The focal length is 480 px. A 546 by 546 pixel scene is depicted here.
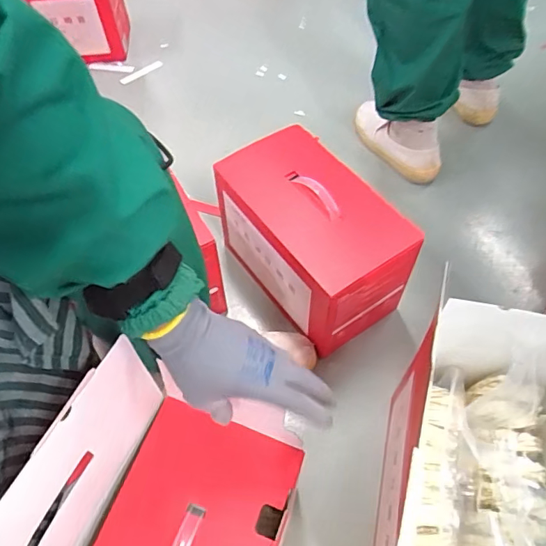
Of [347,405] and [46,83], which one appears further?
[347,405]

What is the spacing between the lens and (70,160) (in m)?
0.280

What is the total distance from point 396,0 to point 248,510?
754 millimetres

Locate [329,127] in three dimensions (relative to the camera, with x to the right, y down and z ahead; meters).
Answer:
(0.138, -0.352, 1.161)

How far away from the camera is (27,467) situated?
0.346 metres

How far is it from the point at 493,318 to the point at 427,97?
48.9 centimetres

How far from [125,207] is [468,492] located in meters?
0.476

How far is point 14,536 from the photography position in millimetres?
361

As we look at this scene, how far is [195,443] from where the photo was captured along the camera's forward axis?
20.16 inches

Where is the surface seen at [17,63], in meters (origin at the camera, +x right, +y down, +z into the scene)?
(-0.134, -0.110, 0.251)

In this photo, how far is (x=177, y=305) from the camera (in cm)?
37.2

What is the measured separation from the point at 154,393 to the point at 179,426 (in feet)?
0.147

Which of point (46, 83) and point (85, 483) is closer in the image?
point (46, 83)

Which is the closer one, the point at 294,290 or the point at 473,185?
the point at 294,290

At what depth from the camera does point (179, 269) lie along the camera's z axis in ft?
1.289

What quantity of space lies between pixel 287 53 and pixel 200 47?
0.254m

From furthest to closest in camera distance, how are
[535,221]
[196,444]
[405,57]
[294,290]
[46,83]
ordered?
1. [535,221]
2. [405,57]
3. [294,290]
4. [196,444]
5. [46,83]

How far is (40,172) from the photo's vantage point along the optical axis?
28.0cm

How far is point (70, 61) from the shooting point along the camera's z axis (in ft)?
0.902

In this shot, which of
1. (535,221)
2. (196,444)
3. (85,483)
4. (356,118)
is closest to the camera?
(85,483)

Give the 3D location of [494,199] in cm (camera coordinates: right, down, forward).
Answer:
(44.3, -14.7, 95.7)

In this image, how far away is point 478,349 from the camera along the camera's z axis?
581mm

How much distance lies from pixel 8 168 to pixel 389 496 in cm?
53.1
